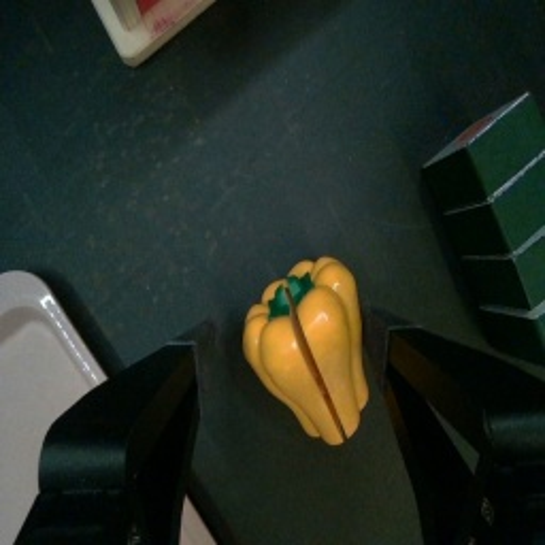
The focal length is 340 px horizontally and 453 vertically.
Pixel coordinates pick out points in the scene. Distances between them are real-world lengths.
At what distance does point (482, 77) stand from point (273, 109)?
4.58 inches

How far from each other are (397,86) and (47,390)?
0.696ft

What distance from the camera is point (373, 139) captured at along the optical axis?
0.580 feet

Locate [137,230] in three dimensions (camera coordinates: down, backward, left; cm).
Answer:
(-1.7, -16.7, 6.8)

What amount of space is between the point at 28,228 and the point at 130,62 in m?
0.079

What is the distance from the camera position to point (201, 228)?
0.169 metres

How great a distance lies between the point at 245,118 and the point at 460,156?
0.337 feet

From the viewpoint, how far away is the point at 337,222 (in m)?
0.176

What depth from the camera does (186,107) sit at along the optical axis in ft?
0.550

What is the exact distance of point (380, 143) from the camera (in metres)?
0.177

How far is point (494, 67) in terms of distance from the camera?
0.182 meters

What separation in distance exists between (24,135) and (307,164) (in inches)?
5.50

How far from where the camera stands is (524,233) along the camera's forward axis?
0.482 ft

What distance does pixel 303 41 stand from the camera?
17.2 centimetres

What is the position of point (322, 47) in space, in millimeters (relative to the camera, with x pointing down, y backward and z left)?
(-89, -173, -26)

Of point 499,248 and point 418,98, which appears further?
point 418,98

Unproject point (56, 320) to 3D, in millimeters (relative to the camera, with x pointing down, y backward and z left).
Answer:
(16, -152, 99)

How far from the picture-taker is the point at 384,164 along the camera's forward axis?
0.177m

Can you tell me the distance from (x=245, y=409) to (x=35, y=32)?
17.4cm
